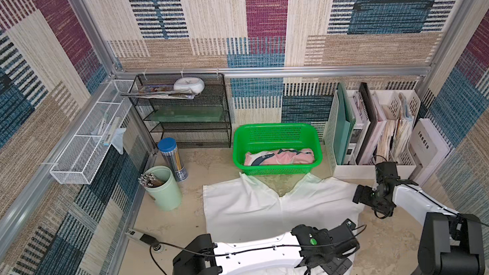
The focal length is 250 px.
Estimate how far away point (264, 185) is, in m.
1.067
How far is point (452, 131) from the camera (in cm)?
88.3
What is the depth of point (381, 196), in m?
0.742
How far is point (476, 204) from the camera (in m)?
0.794
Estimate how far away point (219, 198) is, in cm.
103.6
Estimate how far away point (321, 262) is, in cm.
56.0
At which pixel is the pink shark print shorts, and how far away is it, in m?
(284, 156), 1.068 m
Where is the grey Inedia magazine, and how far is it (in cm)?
(428, 148), 95.8 cm
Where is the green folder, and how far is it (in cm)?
(344, 127), 88.4 cm
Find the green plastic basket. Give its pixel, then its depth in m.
(282, 148), 1.103 m
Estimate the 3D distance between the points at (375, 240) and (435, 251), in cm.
46.2
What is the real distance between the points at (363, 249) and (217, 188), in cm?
61.4
